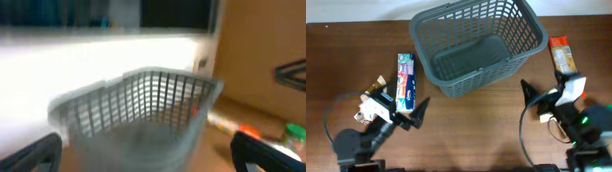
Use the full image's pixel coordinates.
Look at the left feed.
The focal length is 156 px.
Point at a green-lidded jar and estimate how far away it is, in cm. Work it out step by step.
Position in the image: (292, 136)
Edge pixels: (290, 149), (299, 125)
Apparent size = √((299 - 290)² + (149 - 125)²) = 26 px
Real size ≈ 10.5 cm
Depth = focal length × real size / apparent size = 156 × 10.5 / 26 = 63.0 cm
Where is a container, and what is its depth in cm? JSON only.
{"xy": [143, 109], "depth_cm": 64.2}
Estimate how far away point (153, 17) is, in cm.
76.3
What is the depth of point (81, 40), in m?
0.53
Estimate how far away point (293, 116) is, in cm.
80.5
